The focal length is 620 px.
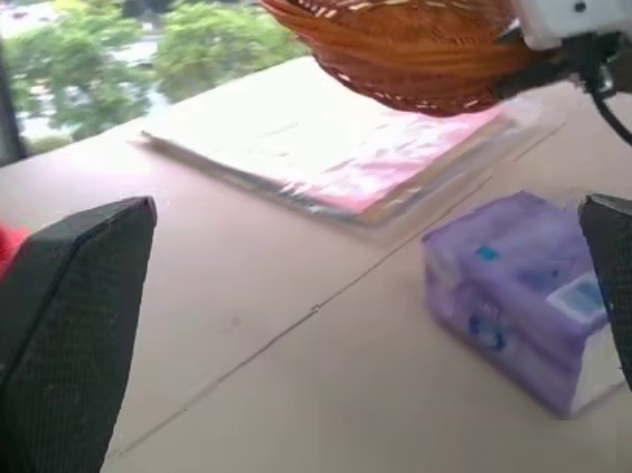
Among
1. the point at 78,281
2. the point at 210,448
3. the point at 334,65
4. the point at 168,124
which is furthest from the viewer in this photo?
the point at 168,124

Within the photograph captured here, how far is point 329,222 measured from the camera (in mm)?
480

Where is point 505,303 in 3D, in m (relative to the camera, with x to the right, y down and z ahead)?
(0.098, 0.034, 0.320)

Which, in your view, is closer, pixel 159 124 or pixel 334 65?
pixel 334 65

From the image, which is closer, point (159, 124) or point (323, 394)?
point (323, 394)

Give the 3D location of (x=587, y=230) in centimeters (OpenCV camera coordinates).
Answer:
(4.5, -0.1, 10.0)

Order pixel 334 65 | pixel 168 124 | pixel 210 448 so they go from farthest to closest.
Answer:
1. pixel 168 124
2. pixel 334 65
3. pixel 210 448

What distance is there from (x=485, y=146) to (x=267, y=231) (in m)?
0.23

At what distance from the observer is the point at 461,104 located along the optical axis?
42.3 centimetres

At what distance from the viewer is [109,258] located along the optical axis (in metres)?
0.08

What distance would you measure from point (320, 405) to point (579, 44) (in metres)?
0.24

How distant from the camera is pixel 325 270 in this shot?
0.42 meters

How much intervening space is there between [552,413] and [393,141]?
0.32 meters

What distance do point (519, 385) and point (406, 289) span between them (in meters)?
0.10

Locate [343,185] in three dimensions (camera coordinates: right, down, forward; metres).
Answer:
(0.023, -0.043, 0.503)

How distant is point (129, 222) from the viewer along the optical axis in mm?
89

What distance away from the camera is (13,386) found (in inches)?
2.38

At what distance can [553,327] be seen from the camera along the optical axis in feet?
0.98

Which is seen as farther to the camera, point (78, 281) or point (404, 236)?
point (404, 236)

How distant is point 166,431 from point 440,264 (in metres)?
0.17

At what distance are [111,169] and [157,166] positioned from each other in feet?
0.14

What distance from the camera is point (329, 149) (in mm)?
564

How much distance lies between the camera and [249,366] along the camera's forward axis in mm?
348
